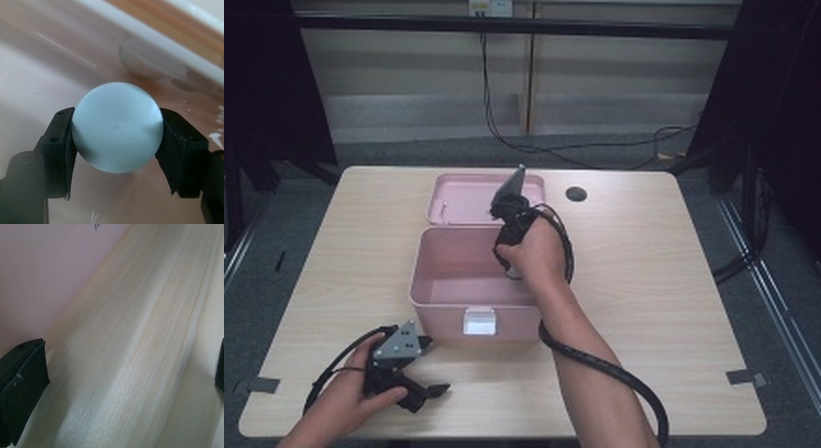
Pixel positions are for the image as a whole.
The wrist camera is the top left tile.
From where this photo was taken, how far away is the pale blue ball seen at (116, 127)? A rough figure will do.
Roughly 9 cm.
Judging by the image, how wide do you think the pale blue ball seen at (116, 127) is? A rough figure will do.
I'd say 4 cm.
